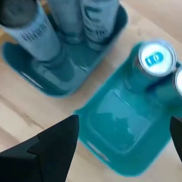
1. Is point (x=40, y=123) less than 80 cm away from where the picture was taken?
yes
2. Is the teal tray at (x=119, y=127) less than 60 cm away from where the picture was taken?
yes
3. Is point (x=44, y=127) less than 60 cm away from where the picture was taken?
yes
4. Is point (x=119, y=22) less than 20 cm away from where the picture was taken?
no
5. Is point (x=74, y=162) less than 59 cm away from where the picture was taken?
yes
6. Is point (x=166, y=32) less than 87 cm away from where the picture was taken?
yes
